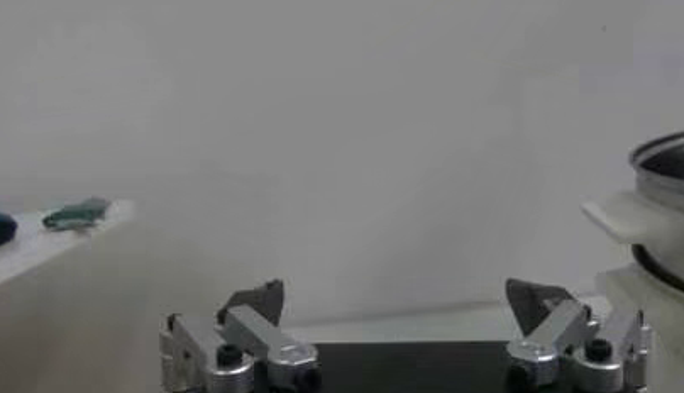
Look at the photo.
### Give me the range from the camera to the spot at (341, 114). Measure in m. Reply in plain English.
The depth of the spot at (341, 114) is 0.68 m.

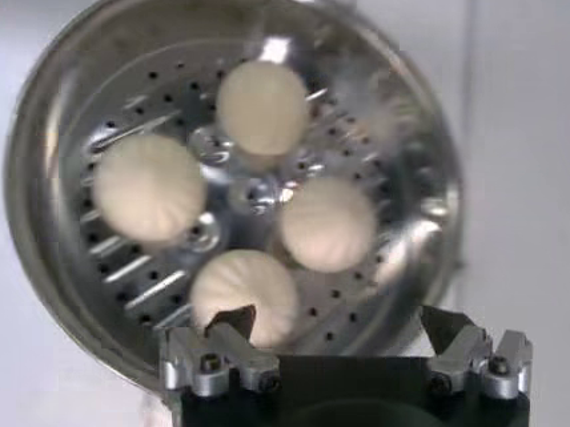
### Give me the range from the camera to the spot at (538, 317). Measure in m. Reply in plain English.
The depth of the spot at (538, 317) is 0.48 m.

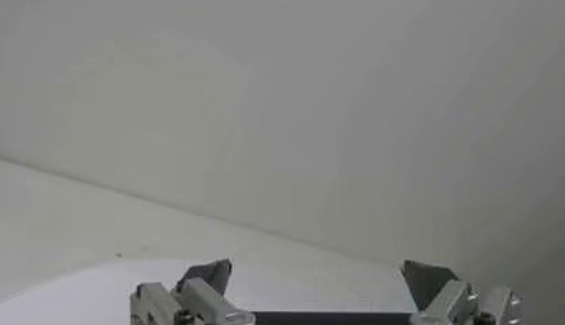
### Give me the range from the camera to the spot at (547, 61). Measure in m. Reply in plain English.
The depth of the spot at (547, 61) is 0.50 m.

